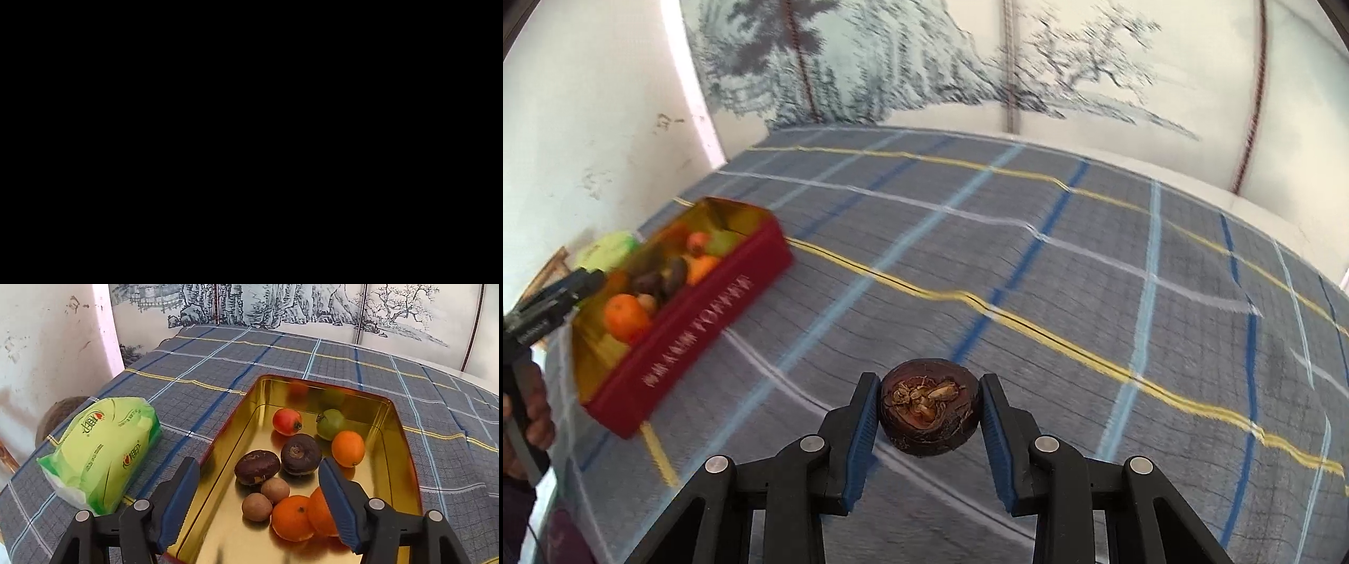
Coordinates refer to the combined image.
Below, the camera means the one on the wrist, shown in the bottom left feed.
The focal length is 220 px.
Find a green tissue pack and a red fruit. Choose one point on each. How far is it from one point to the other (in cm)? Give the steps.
Green tissue pack: pixel (100, 450), depth ≈ 15.0 cm
Red fruit: pixel (287, 422), depth ≈ 24.0 cm
Difference in the image plane ≈ 16.8 cm
Depth difference = 24.0 - 15.0 = 9.0 cm
Distance = √(difference in the image plane² + depth difference²) = √(16.8² + 9.0²) = 19.1 cm
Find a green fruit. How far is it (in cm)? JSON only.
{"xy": [331, 424], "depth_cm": 23.3}
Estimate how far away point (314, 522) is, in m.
0.131
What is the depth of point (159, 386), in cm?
34.2
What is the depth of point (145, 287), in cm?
65.7
